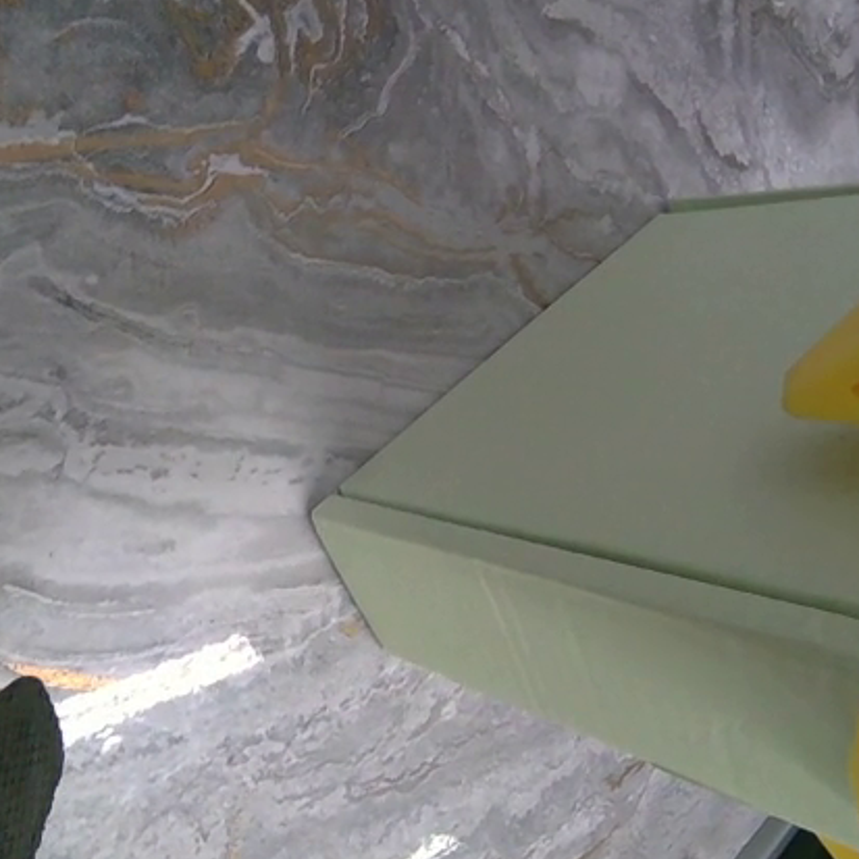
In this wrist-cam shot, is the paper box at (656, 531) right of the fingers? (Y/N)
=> Y
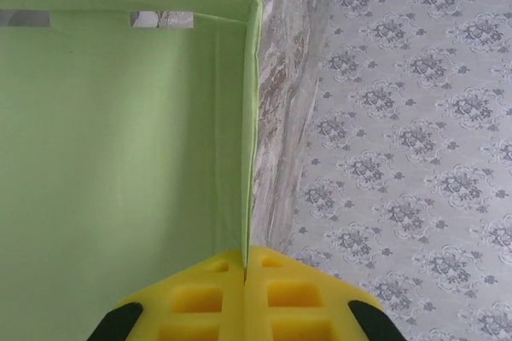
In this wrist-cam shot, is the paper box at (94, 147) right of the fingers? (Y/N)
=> N
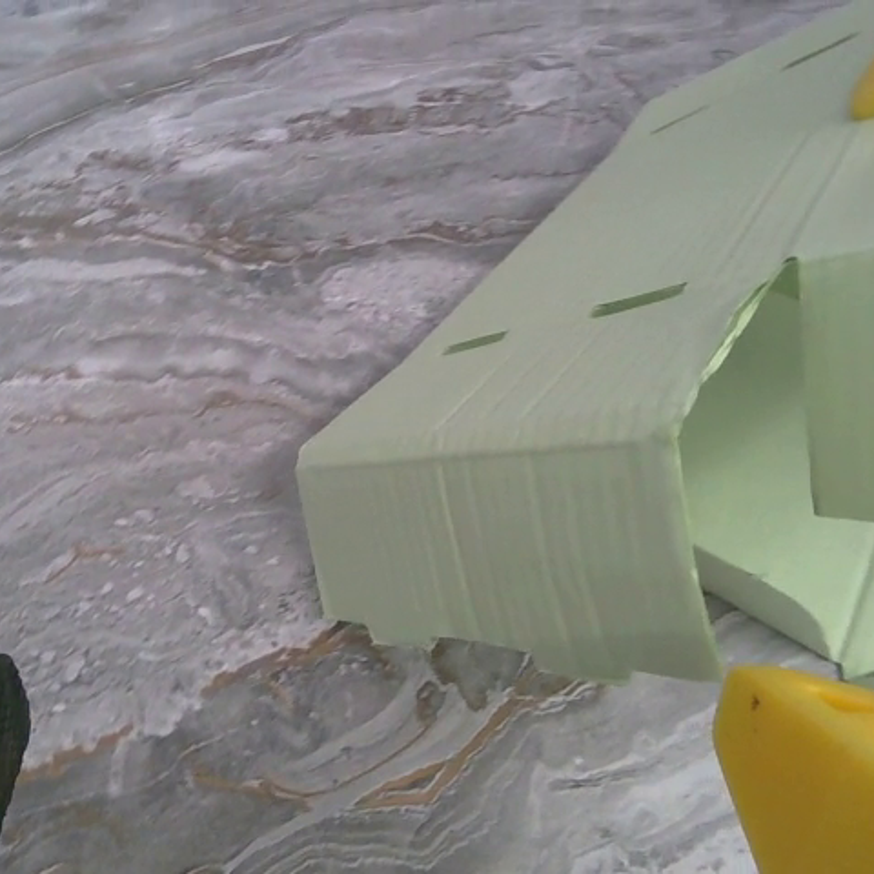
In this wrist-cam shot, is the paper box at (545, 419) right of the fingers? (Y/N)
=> Y
